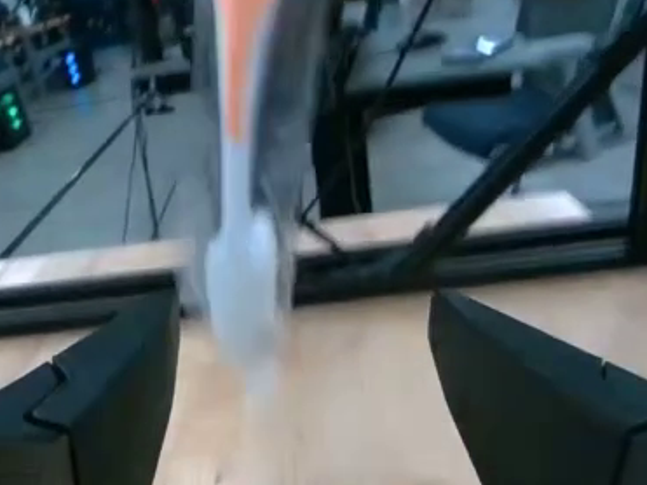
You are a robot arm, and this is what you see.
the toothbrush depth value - 11.6 cm
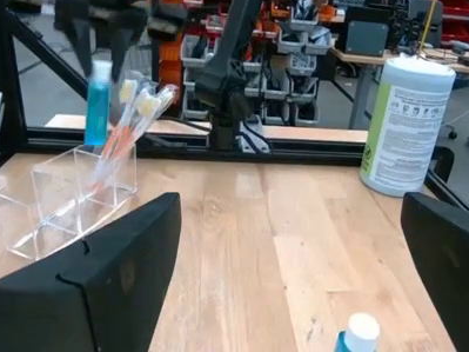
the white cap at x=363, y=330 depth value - 27.5 cm
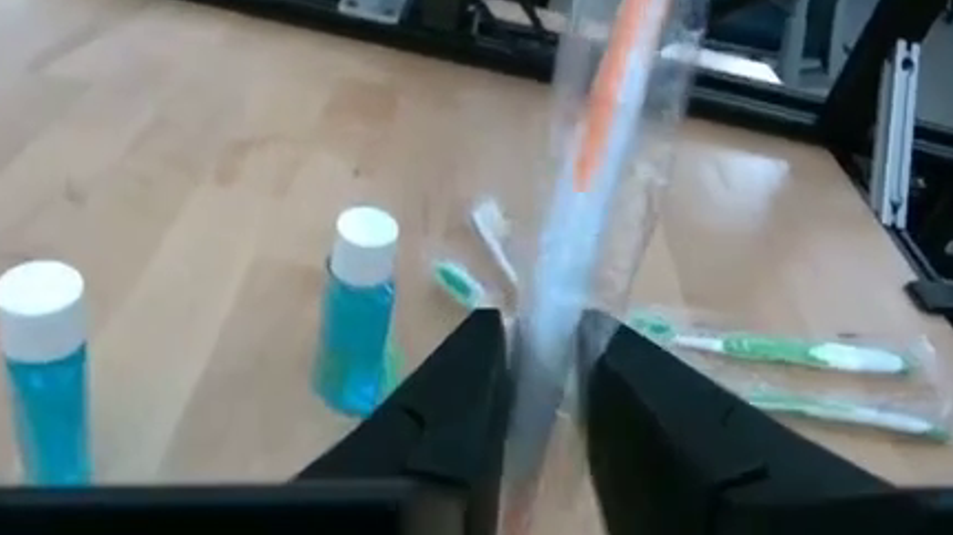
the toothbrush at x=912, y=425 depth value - 35.8 cm
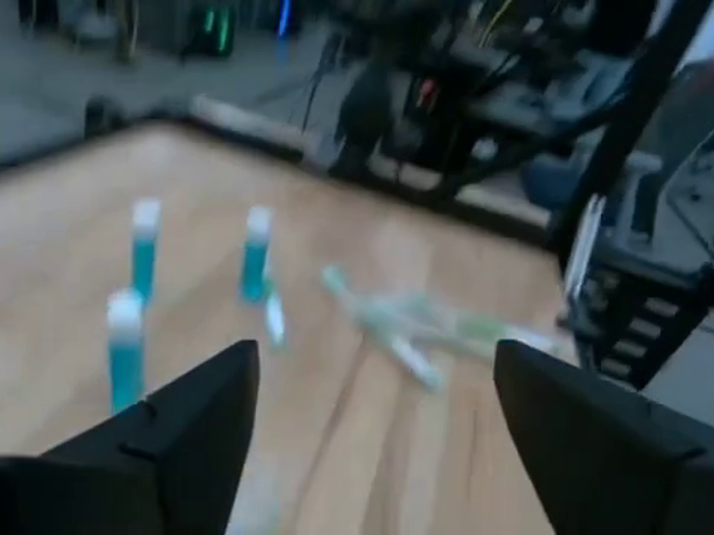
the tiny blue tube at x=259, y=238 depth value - 46.6 cm
